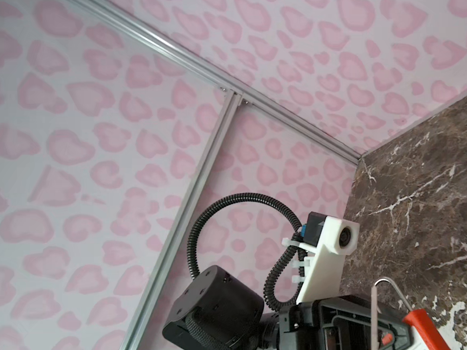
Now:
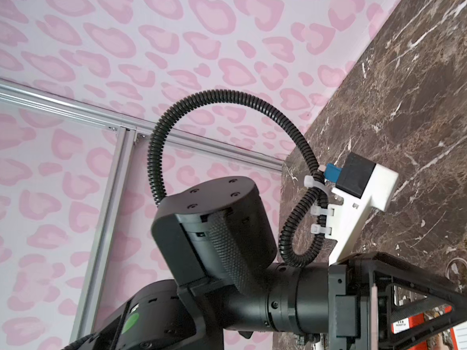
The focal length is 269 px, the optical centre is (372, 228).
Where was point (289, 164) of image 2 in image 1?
[369, 162]
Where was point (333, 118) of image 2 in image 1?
[436, 135]
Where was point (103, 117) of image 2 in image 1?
[218, 77]
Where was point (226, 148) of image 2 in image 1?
[312, 130]
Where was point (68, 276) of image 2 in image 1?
[160, 215]
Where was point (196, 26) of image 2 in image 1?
[334, 17]
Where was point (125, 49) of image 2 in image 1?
[261, 23]
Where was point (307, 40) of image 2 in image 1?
[435, 54]
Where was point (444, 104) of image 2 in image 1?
out of view
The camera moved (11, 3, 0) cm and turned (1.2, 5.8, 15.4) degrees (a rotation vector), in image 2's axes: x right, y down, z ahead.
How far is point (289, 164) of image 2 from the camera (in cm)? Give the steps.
Same point in image 1: (369, 162)
Lens distortion: small
With the camera's turn undone = (369, 162) rotated by (-1.2, -5.8, -15.4) degrees = (325, 174)
Disparity in x = 325 − 289 = 36 px
Pixels from centre = 325 − 372 = -47 px
Depth = (focal length × move right − pixels from centre × move ahead) / disparity = (269 × 11 − (-47) × 0) / 36 = (2959 − 0) / 36 = 2959 / 36 = 82.2 cm
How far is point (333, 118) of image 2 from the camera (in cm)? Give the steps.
Same point in image 1: (436, 135)
Lens distortion: small, but non-square pixels can throw off triangulation
Estimated depth ≈ 58.5 cm
